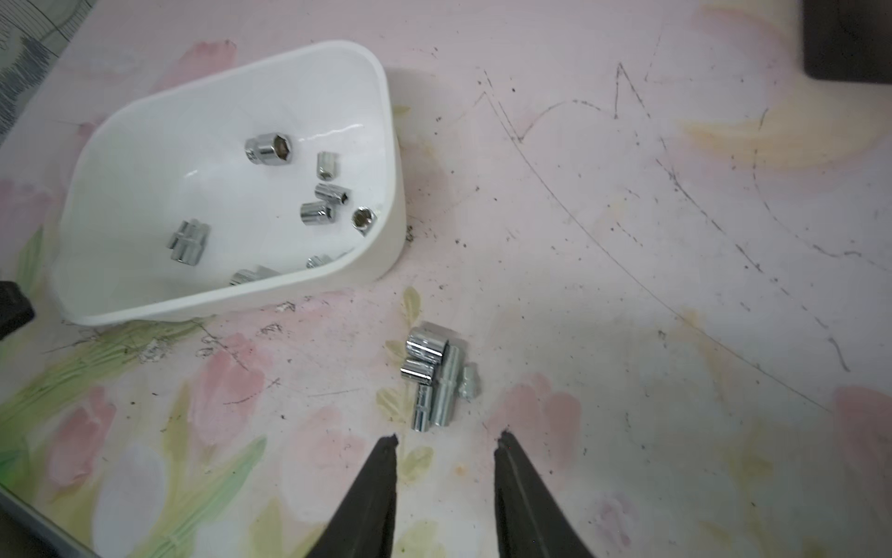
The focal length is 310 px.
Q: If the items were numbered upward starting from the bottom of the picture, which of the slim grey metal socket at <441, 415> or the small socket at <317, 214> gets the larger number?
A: the small socket
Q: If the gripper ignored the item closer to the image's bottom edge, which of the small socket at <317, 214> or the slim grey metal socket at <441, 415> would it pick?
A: the small socket
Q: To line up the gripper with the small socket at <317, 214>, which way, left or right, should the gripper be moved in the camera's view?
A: left
